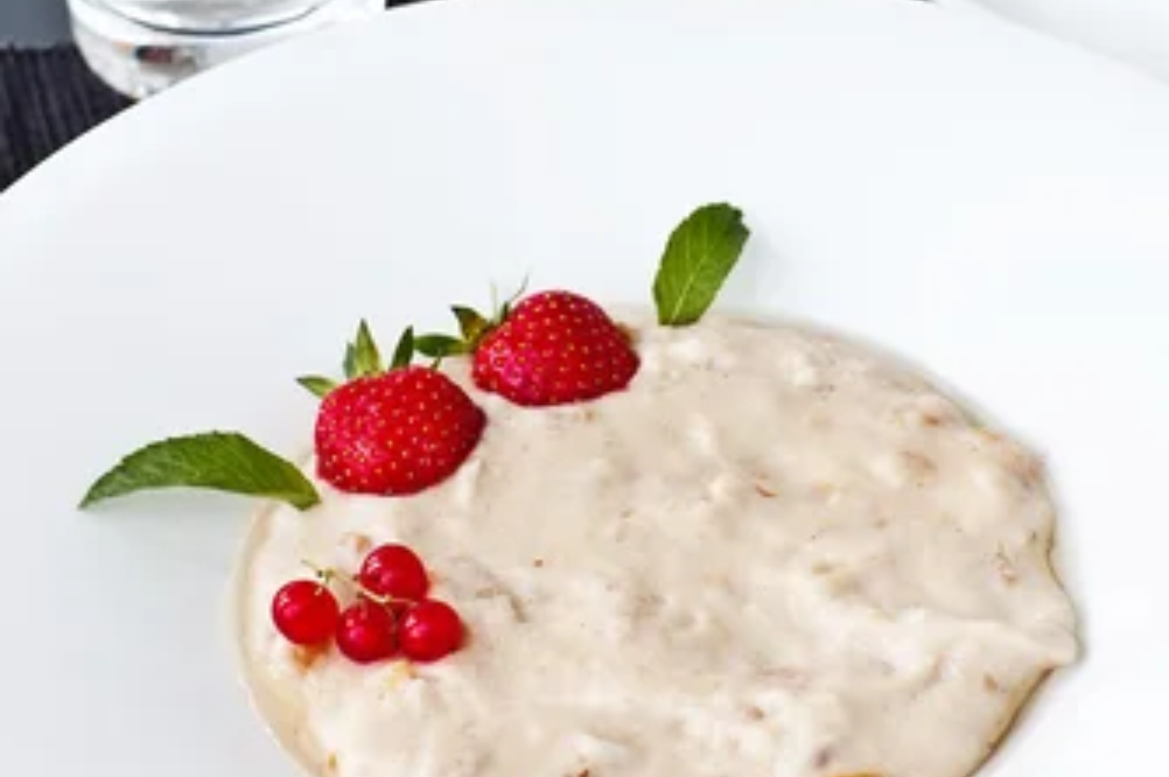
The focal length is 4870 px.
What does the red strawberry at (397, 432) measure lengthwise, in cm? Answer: 2.7
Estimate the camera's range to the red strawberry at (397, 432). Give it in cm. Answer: 77.7
